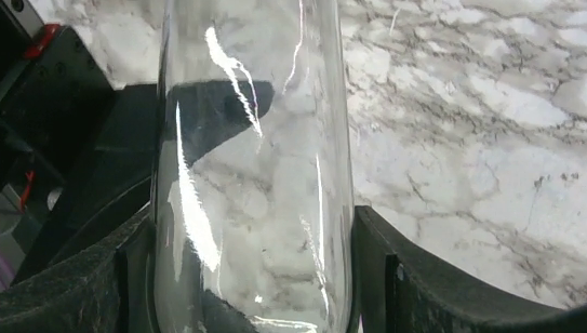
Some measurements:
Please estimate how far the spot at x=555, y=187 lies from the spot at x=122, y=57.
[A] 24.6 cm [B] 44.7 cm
B
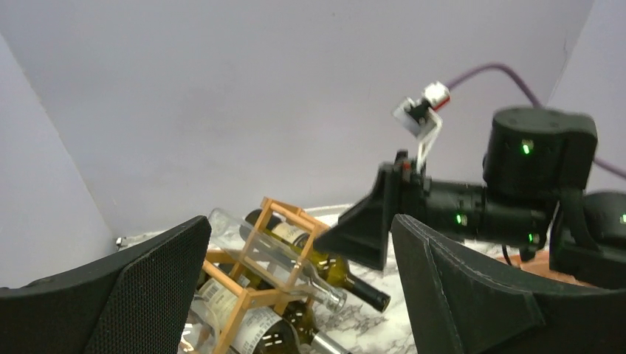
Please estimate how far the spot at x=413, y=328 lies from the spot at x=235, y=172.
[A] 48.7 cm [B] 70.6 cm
B
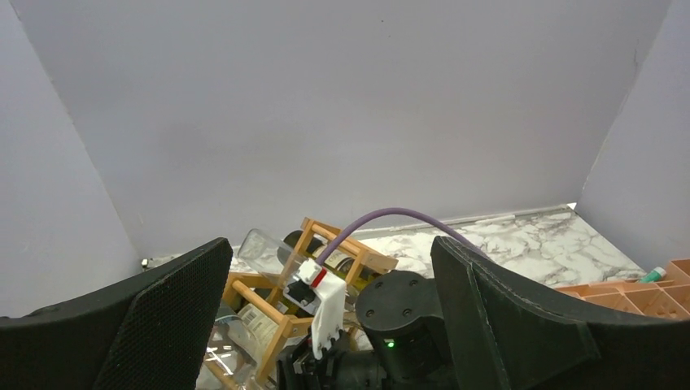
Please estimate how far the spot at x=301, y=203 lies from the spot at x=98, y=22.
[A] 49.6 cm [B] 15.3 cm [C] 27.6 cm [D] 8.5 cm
A
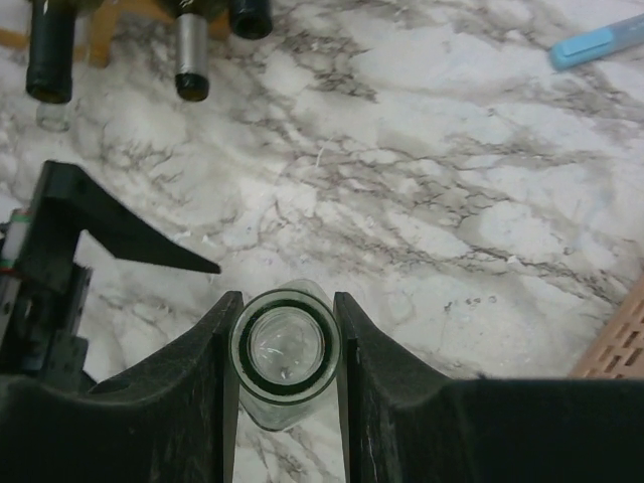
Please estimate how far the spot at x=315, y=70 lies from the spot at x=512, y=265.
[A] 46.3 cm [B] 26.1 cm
B
